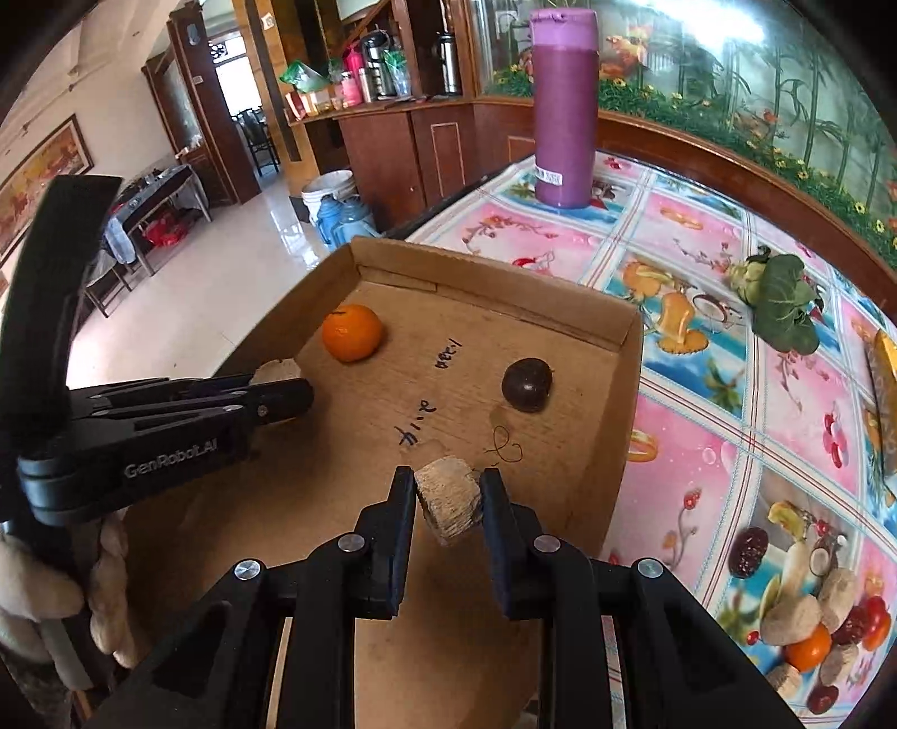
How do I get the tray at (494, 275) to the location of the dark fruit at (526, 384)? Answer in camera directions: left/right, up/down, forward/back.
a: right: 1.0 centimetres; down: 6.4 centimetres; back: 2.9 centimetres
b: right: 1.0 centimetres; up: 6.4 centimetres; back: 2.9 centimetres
a
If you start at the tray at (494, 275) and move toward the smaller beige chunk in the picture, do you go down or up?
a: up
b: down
b
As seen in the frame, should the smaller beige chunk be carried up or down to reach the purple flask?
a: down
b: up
b
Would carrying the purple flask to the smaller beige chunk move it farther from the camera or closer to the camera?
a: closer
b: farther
a
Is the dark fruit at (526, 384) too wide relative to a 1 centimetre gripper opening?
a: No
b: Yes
b
